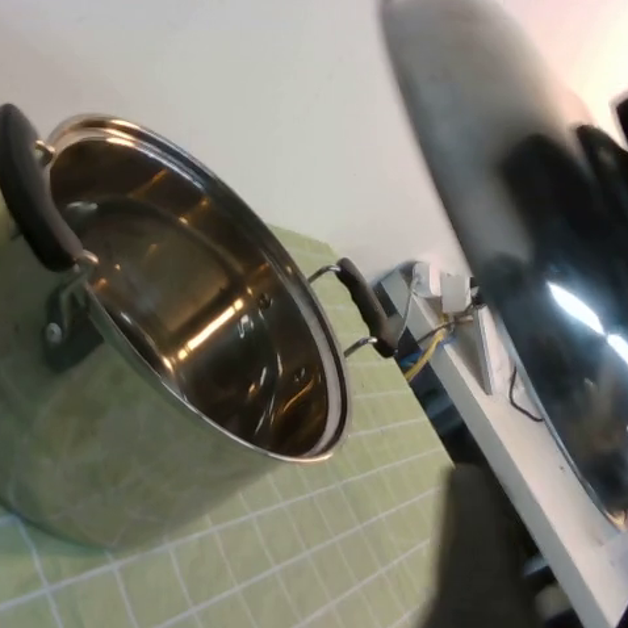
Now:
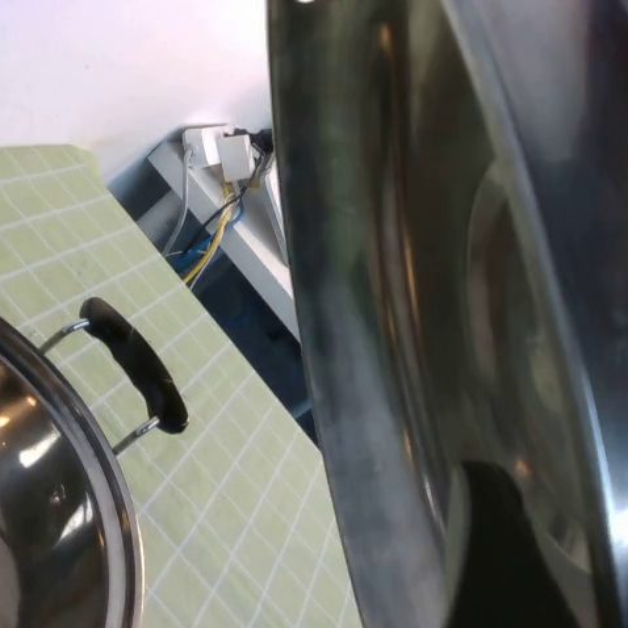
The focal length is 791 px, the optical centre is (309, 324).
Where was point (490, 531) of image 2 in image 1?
on the gripper
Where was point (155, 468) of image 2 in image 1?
[352, 472]
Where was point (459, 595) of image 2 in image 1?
on the gripper
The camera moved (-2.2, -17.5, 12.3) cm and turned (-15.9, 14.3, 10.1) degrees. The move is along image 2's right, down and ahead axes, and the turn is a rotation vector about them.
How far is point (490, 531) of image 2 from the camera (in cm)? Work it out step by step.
Match in image 1: it moves with the camera, so can't triangulate
Estimated depth ≈ 9.0 cm
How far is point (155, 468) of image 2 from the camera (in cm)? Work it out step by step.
Match in image 1: (352, 472)
Lens distortion: small
Without the rotation = (352, 472) rotated by (15.9, -14.3, -10.1) degrees = (159, 259)
Shift in y = 259 - 468 = -209 px
Pixels from centre = 259 - 324 = -65 px
Depth = (focal length × move down - pixels from centre × move ahead) / shift = (791 × (-17.5) - (-65) × 12.3) / (-209) = (-13842.5 - (-799.5)) / (-209) = -13043 / (-209) = 62.4 cm
